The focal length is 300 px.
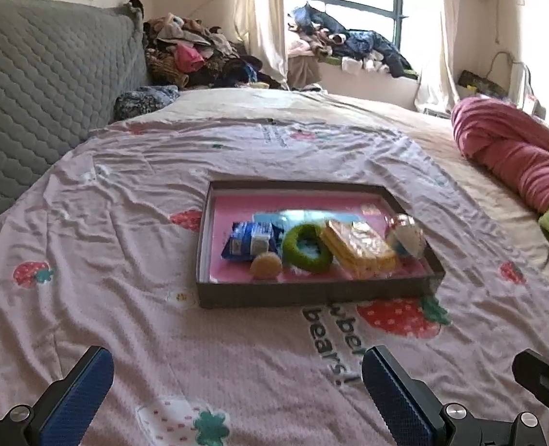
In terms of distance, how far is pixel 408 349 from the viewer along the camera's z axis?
10.40 inches

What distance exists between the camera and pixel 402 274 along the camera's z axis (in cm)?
36.1

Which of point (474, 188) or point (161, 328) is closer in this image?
point (161, 328)

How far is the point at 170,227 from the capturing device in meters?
0.41

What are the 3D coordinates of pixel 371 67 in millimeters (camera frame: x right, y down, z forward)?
(947, -1494, 2481)

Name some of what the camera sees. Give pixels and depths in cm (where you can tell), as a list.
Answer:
- tray [312, 294]: 31.0 cm
- blue card [296, 219]

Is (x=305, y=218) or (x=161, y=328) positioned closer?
(x=161, y=328)

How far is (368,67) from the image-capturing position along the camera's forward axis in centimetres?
247.9

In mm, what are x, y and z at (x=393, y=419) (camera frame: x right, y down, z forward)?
(41, 61, 76)

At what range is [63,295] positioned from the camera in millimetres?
273

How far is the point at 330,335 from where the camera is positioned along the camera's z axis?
11.26 inches

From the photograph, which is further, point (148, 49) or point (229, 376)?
point (148, 49)

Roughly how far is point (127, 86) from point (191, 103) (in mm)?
333

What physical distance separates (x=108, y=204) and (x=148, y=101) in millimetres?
803

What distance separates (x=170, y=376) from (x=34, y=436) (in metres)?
0.20

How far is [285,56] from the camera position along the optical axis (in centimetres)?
225.1

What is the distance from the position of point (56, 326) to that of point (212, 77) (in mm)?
1749

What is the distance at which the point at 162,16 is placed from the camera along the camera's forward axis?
1611 mm
